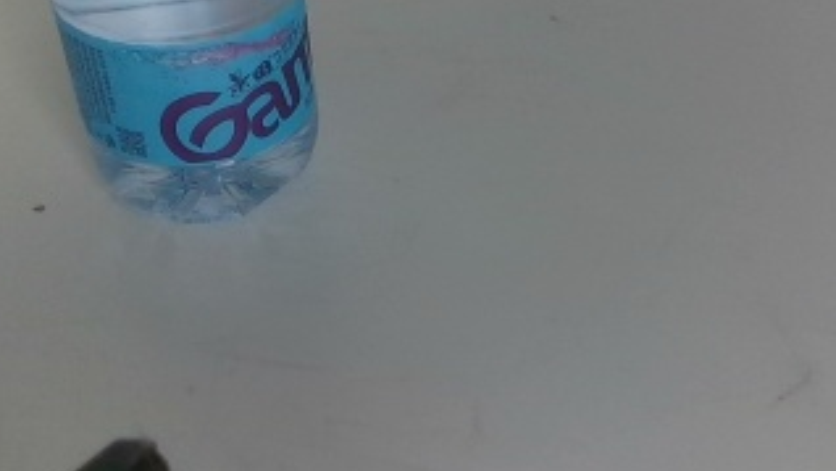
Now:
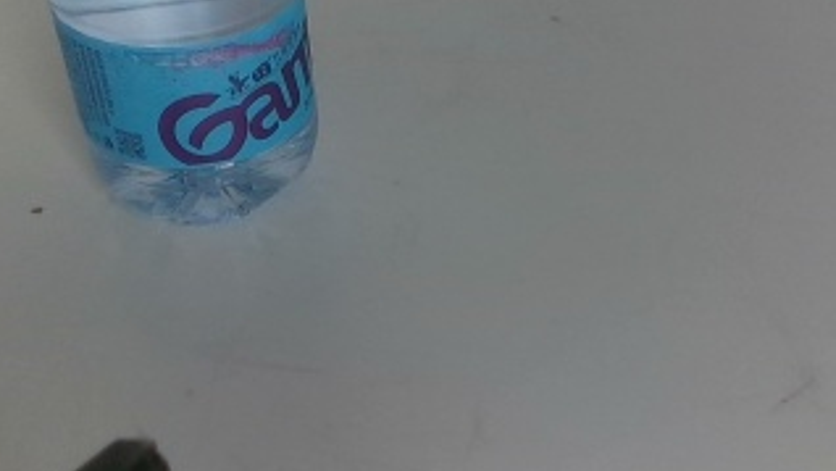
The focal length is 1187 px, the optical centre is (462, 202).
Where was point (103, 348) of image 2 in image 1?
[105, 346]
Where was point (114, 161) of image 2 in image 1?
[115, 159]
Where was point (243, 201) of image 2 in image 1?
[244, 199]
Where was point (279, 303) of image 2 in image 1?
[280, 301]
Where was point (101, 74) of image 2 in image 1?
[102, 73]
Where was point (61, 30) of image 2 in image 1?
[63, 29]
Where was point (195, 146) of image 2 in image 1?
[196, 143]
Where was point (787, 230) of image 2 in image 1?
[784, 228]
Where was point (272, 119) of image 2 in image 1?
[272, 118]
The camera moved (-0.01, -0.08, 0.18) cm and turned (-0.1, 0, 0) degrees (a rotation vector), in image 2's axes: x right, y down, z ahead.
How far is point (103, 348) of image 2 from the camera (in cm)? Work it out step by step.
Match in image 1: (105, 346)
Lens distortion: small
Corrected for the turn = (105, 346) rotated by (0.1, 0, 0) degrees = (105, 344)
Parallax in y = 344 - 348 = -4 px, too small to triangulate
Estimated depth ≈ 30.5 cm
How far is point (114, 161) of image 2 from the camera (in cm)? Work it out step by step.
Match in image 1: (115, 159)
Lens distortion: small
Corrected for the turn = (115, 159) rotated by (0.1, 0, 0) degrees = (115, 157)
Parallax in y = 157 - 161 = -4 px, too small to triangulate
Estimated depth ≈ 32.4 cm
